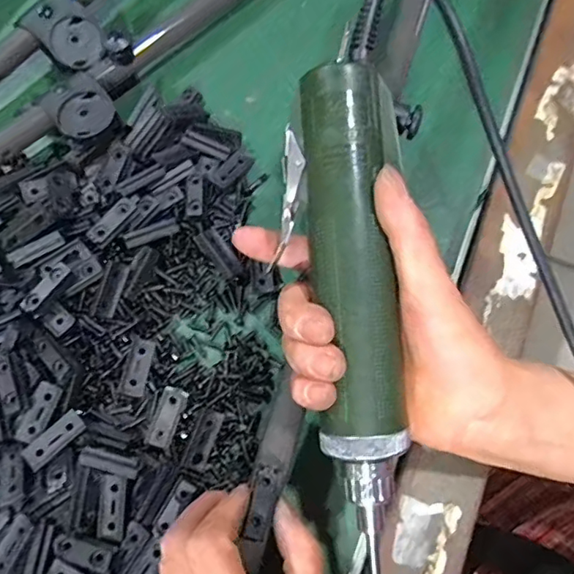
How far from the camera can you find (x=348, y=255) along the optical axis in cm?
25.0

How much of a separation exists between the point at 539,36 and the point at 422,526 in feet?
1.19

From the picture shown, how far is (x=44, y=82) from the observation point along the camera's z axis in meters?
0.41

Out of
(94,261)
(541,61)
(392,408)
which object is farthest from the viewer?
(541,61)

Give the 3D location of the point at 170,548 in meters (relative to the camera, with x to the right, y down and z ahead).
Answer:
(-0.054, 0.122, 0.255)

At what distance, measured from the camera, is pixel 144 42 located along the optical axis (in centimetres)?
43.0

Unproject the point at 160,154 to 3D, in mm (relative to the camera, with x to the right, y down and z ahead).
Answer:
(-86, -91, 375)

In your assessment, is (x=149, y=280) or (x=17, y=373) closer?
(x=17, y=373)

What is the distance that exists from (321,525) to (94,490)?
5.06 inches

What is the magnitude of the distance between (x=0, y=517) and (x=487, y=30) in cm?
47.7

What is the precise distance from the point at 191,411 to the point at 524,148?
286 mm

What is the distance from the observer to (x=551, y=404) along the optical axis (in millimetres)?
266

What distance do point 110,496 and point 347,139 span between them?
0.23m

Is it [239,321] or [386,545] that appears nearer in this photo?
[386,545]

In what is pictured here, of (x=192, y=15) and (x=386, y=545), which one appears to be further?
(x=192, y=15)

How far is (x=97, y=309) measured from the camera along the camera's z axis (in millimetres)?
338

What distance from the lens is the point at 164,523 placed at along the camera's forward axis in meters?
0.30

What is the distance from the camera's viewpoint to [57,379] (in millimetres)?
315

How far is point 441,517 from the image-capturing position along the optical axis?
1.009ft

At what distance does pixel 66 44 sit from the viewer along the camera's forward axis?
0.39m

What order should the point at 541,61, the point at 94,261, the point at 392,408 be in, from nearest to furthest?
the point at 392,408, the point at 94,261, the point at 541,61

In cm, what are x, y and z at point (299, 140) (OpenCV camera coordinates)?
(0.6, -7.0, 26.3)

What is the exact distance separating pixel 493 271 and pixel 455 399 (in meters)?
0.13
